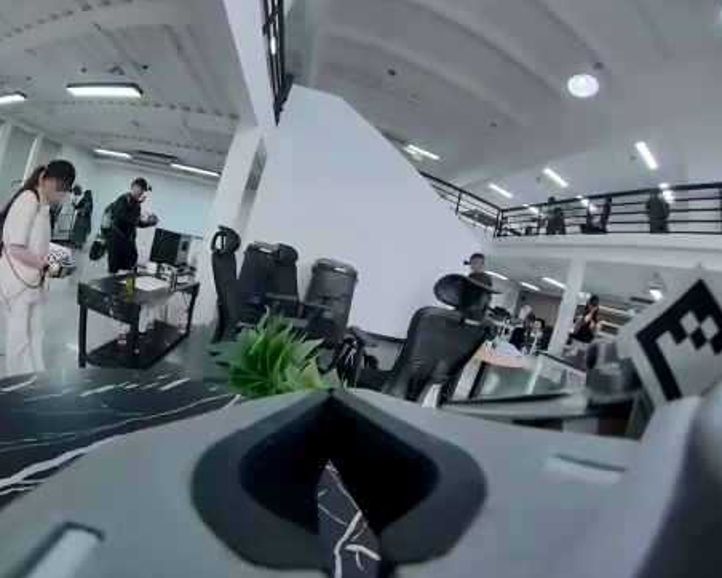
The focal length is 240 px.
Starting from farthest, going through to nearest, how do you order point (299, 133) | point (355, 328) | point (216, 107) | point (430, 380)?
1. point (299, 133)
2. point (216, 107)
3. point (355, 328)
4. point (430, 380)

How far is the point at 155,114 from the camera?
91.16 inches

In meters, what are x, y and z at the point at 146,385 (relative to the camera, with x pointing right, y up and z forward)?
(-0.476, -0.229, 0.403)

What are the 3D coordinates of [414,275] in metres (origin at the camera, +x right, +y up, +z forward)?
(0.894, 0.223, 4.013)

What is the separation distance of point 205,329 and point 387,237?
9.462ft

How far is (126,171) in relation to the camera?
3.62 m

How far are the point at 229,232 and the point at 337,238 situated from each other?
2.33 meters

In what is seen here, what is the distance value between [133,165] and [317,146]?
451.2cm

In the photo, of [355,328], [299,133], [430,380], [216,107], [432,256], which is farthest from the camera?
[432,256]

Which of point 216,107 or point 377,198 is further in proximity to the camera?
point 377,198

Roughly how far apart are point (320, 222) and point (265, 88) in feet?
6.30

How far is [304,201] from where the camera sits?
11.026 feet

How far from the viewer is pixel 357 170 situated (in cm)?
351.8

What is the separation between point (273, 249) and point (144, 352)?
1.69 metres

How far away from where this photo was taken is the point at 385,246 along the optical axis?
379.2 centimetres

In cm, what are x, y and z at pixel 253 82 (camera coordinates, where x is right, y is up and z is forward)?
(-92.1, 186.7, 160.1)

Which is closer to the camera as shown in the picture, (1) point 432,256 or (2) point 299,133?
(2) point 299,133

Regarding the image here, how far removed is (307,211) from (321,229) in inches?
13.36

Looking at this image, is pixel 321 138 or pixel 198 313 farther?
pixel 321 138

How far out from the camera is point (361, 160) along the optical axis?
3520mm

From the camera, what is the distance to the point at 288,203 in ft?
10.84

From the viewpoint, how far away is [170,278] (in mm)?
1556

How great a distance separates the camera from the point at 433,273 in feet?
13.55
